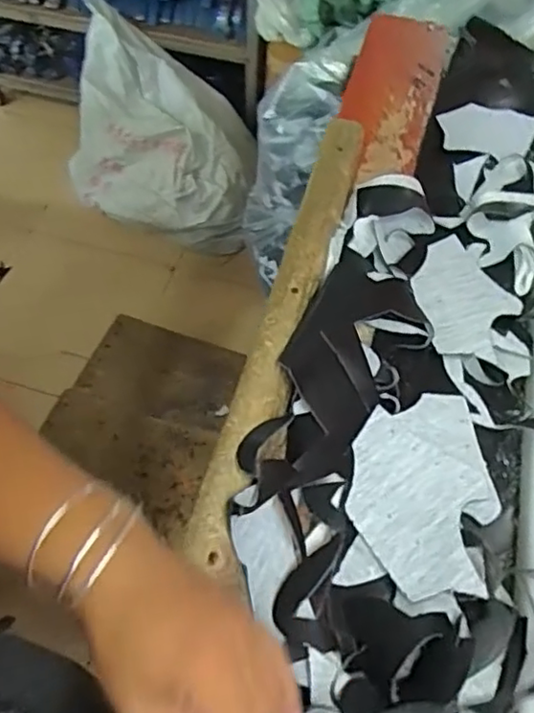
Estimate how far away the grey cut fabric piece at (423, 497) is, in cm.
49.0
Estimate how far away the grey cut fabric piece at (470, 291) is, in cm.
61.2
